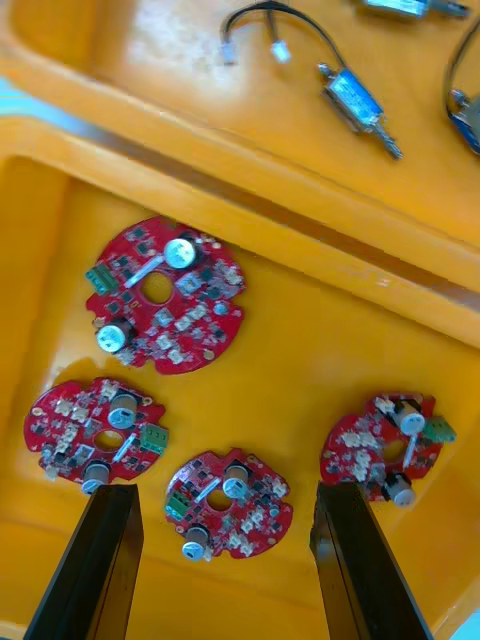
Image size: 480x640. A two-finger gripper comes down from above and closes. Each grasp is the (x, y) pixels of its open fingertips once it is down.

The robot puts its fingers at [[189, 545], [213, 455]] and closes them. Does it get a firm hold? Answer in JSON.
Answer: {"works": true}

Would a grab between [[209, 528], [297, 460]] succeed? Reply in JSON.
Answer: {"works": false, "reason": "finger_hits_object"}

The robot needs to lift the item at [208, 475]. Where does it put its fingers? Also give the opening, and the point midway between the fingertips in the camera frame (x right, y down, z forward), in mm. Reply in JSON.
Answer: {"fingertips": [[207, 461], [291, 528]], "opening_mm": 90, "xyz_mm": [15, 135, 284]}

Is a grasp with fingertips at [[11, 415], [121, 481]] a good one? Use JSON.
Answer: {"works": true}

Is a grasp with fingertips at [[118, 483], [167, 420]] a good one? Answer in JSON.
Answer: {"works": true}

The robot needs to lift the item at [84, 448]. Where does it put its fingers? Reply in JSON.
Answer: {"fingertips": [[69, 484], [165, 424]]}

